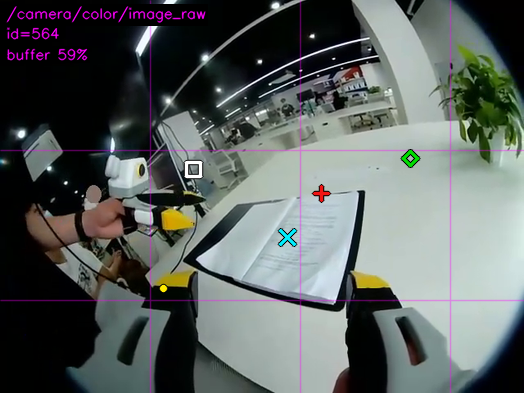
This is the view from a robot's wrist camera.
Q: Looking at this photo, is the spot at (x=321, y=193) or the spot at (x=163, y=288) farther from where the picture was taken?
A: spot at (x=321, y=193)
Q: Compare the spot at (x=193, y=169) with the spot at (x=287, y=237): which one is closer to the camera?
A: spot at (x=287, y=237)
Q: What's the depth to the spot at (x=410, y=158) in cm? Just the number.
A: 42.0
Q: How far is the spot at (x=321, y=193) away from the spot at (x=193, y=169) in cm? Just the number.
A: 414.6
